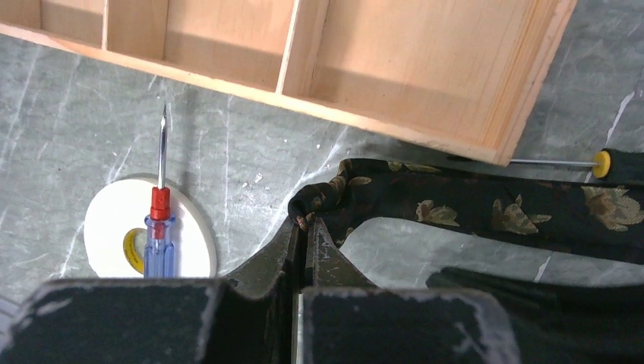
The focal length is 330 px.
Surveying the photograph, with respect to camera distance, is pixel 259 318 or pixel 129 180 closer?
pixel 259 318

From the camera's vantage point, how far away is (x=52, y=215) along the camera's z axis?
0.967 feet

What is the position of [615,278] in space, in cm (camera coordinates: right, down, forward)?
(17.3, 5.6, 19.1)

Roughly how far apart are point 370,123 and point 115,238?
235 mm

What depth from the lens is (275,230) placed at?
24.0 cm

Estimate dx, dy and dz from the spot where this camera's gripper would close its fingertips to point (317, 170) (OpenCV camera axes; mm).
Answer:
(3, -27, 72)

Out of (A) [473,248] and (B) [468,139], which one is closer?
(B) [468,139]

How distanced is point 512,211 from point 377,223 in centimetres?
8.0

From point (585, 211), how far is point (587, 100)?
0.196 feet

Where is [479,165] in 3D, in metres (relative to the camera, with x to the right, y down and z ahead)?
(0.094, -0.011, 0.194)

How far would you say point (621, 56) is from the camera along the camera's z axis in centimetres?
16.7

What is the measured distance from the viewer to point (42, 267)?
314mm

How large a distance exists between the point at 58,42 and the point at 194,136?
93 millimetres

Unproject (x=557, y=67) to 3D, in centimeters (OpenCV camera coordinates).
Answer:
(12.7, -6.3, 17.5)

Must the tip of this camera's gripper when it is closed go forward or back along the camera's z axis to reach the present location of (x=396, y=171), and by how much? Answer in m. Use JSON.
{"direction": "forward", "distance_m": 0.046}

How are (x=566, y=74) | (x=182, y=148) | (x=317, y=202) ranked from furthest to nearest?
(x=182, y=148) > (x=566, y=74) > (x=317, y=202)

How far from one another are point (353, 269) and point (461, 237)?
0.146m

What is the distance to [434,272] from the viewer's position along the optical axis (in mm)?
215

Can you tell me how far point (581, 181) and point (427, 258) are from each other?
98 millimetres

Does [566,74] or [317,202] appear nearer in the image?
[317,202]

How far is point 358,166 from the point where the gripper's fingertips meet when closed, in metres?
0.061

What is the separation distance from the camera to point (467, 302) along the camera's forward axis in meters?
0.033

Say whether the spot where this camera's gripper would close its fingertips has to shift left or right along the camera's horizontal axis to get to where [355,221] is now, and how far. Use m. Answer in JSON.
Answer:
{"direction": "right", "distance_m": 0.025}

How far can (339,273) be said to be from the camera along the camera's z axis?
83 mm

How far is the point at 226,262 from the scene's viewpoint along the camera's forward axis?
257 mm

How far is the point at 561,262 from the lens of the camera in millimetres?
195

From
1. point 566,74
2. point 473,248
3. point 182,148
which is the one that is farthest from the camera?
point 182,148
